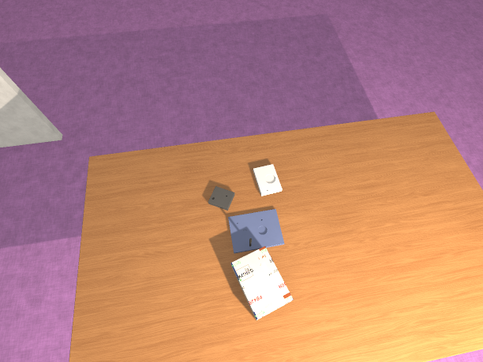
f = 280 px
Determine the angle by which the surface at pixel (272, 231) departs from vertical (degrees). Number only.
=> 90
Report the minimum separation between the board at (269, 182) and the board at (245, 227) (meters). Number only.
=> 0.054
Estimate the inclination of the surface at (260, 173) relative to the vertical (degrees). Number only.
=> 89
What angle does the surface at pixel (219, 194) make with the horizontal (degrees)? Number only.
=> 0
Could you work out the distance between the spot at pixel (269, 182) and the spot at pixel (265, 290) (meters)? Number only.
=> 0.339
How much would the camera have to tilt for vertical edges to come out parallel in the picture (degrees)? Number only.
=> 61
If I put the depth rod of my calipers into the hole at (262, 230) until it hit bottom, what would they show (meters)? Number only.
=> 0.005
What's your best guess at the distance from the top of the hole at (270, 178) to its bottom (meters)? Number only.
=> 0.004
